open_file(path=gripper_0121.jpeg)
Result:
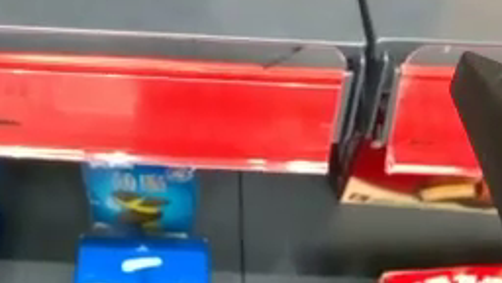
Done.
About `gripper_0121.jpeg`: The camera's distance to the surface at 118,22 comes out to 23 cm.
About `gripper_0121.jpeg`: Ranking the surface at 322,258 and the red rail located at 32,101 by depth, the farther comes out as the surface at 322,258.
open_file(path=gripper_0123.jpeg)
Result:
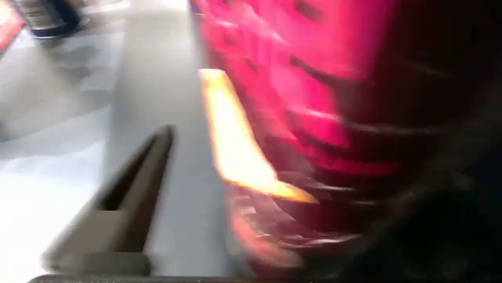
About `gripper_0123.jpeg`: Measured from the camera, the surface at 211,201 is 16 cm away.
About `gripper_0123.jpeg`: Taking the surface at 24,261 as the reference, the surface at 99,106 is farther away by 9 cm.
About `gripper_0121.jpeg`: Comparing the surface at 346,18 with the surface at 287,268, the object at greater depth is the surface at 287,268.
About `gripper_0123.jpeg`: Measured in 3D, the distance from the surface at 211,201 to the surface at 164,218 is 3 cm.
